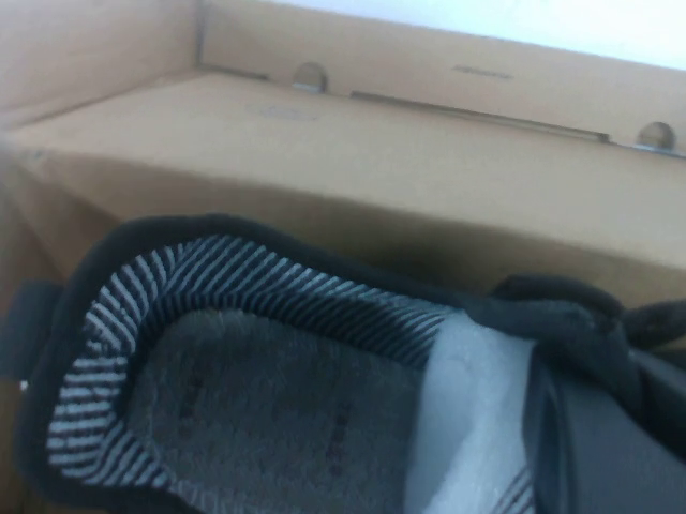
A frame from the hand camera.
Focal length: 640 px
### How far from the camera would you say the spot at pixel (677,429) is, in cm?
8.6 cm

